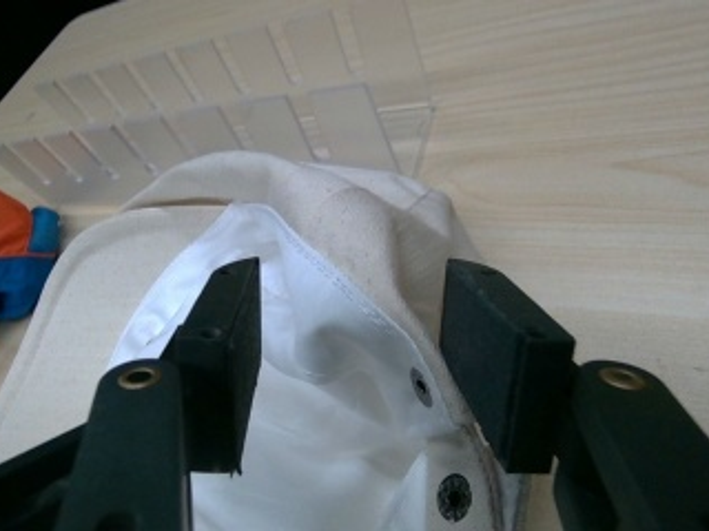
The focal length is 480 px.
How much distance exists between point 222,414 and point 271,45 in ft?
0.79

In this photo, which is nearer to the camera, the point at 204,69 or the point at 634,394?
the point at 634,394

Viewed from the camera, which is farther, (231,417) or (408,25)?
(408,25)

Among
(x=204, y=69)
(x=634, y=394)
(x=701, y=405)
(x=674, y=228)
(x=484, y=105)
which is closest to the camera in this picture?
(x=634, y=394)

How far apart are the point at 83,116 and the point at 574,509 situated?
0.40 metres

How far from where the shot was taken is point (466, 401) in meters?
0.09

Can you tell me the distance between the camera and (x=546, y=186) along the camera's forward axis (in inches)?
8.57

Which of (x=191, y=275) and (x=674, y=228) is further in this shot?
(x=191, y=275)

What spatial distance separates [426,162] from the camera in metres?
0.25

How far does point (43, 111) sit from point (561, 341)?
0.58 metres

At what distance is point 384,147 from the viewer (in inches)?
8.54

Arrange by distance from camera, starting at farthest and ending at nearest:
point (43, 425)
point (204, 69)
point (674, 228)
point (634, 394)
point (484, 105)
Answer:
point (204, 69) → point (484, 105) → point (43, 425) → point (674, 228) → point (634, 394)

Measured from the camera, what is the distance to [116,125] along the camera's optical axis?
249 millimetres

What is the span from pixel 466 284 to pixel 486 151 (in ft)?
0.54

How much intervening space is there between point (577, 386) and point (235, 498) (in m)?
0.13

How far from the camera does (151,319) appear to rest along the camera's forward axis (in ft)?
0.75

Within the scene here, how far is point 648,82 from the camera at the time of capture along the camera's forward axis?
23.0 cm

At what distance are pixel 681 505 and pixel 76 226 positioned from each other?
0.37 m

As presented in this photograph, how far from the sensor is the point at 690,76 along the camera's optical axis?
0.23 meters

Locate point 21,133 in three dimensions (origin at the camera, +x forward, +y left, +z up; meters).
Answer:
(0.478, 0.354, 0.140)

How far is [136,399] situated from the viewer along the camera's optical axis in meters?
0.06

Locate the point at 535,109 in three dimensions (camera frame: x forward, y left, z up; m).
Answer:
(0.245, -0.088, 0.077)

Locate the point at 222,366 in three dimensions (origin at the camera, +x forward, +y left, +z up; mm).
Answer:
(71, 20, -15)
